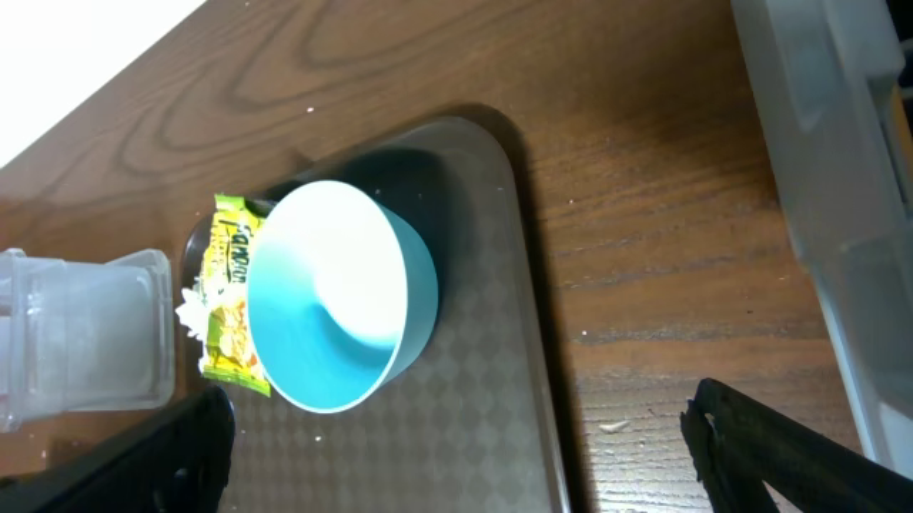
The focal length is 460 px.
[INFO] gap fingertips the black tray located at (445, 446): 0.169 m
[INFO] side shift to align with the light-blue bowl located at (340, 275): left 0.072 m
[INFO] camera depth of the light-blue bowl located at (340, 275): 0.293 m
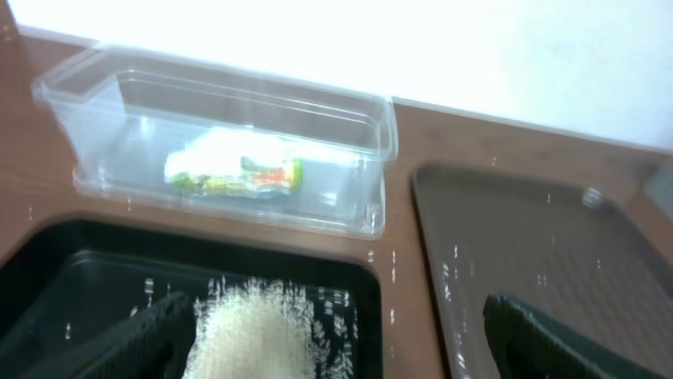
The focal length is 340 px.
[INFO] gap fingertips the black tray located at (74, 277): 0.278 m
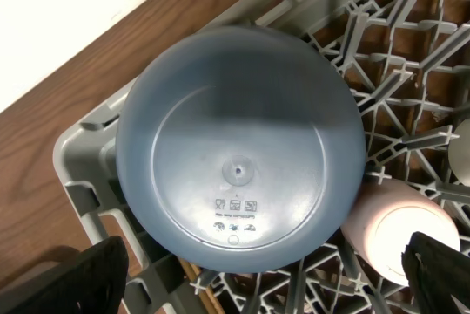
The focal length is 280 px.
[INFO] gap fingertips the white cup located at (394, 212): 0.119 m
